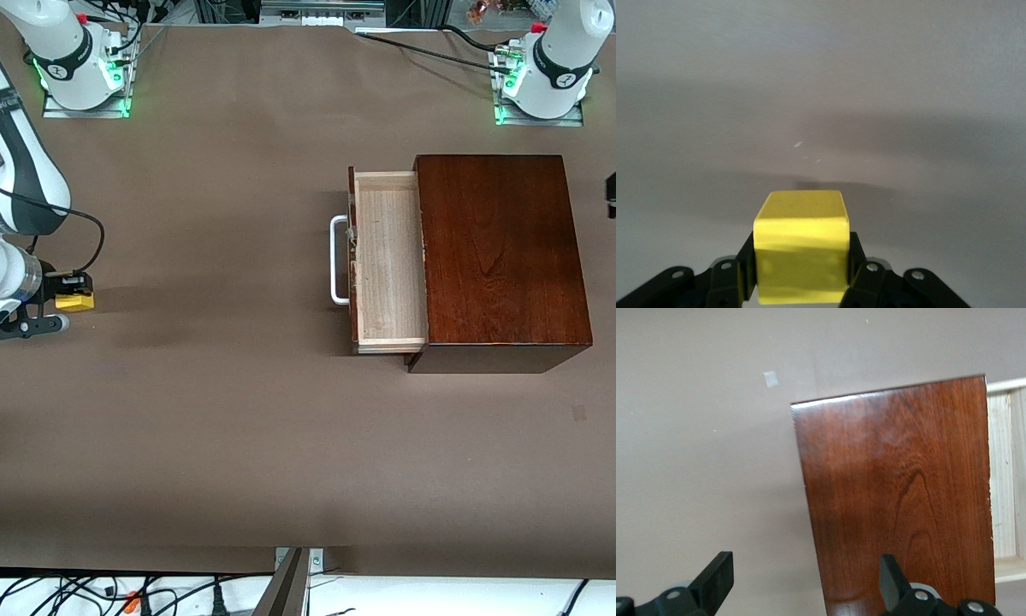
What's the distance between the yellow block at <802, 237> and pixel <900, 253>?
5.2 inches.
What's the distance between pixel <857, 24> and pixel <733, 17>?
3.4 inches.
What's the distance between pixel <741, 42> and pixel <654, 164>?
5.1 inches.
What's the distance between pixel <733, 34> and pixel <953, 16>?
6.0 inches.
Can you tell how far the yellow block at <802, 237> is from the camera?
5.1 inches.
